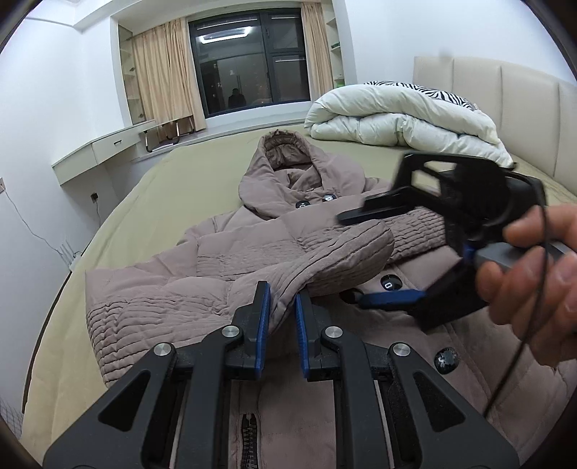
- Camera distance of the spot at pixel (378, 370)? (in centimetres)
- The camera is 6.2 cm from the spot at pixel (378, 370).
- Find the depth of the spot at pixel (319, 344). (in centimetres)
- Around 7.3 cm.
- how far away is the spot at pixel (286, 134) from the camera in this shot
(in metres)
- 0.570 m, roughly.
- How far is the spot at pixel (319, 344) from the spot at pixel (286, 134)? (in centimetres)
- Somewhere around 59.4 cm.
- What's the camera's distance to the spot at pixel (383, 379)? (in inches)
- 2.4 in.
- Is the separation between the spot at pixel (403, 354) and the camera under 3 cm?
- No
